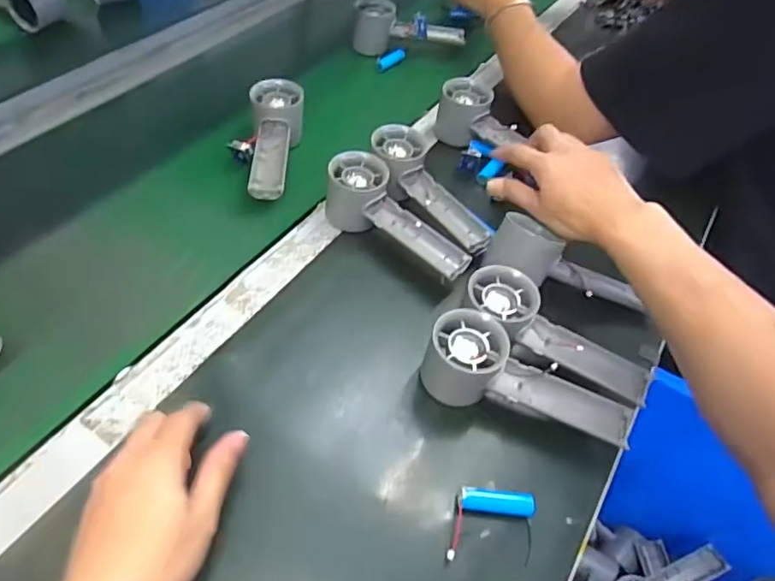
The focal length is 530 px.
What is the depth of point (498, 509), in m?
0.364
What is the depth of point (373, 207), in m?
0.478
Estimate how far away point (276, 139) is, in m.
0.536
